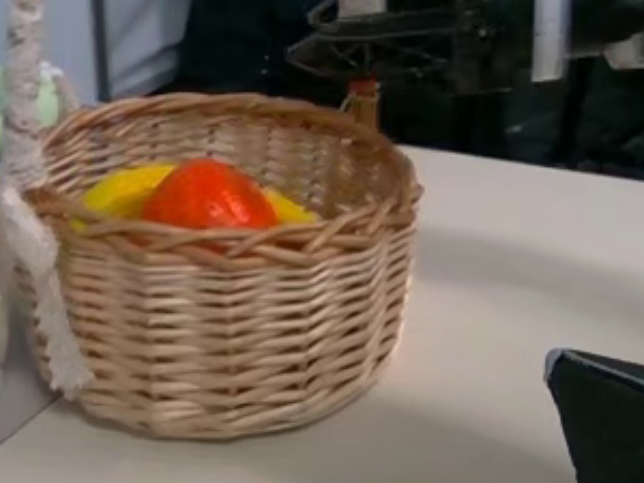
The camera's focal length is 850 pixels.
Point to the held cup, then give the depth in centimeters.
No held cup in view, so I can't say.

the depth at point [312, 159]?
48.5 centimetres

